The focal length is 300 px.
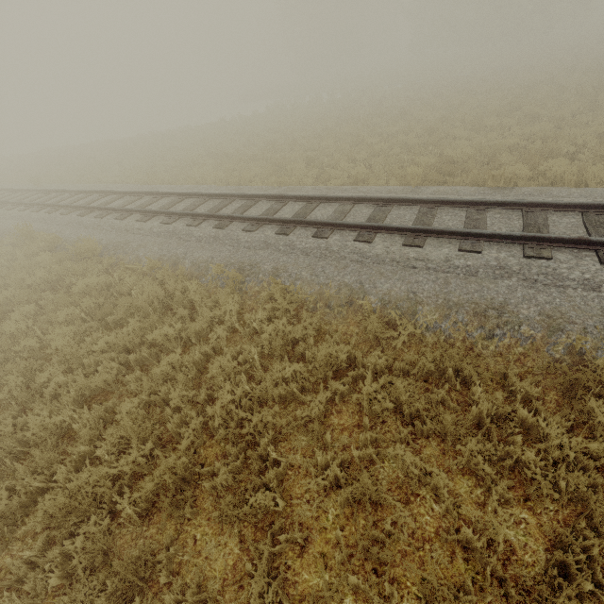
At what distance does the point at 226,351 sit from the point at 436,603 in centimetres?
426

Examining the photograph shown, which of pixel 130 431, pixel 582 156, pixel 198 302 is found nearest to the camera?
pixel 130 431

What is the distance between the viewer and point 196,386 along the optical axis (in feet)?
17.6

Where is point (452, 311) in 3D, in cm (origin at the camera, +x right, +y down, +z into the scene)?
(254, 17, 510)

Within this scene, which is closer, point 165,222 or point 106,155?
point 165,222

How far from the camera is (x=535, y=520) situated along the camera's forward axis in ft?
10.6

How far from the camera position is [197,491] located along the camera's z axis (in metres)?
4.00

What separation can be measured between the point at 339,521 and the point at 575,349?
13.3 ft

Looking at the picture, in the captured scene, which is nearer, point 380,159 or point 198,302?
point 198,302

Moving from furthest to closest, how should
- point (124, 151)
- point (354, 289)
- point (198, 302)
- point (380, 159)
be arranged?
1. point (124, 151)
2. point (380, 159)
3. point (198, 302)
4. point (354, 289)

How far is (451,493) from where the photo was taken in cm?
354

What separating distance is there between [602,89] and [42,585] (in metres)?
25.5

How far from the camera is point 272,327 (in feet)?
17.8

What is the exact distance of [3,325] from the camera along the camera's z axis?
7367 millimetres

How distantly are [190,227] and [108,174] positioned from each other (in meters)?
13.6

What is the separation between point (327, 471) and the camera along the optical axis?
361cm

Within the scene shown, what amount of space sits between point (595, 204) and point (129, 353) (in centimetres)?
1001

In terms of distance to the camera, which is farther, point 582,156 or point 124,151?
point 124,151

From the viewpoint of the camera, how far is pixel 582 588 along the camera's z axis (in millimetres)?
2607

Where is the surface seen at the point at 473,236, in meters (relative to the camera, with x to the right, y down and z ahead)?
(3.48, -1.33, 6.13)

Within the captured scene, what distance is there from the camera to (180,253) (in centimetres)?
834

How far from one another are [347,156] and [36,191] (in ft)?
54.4
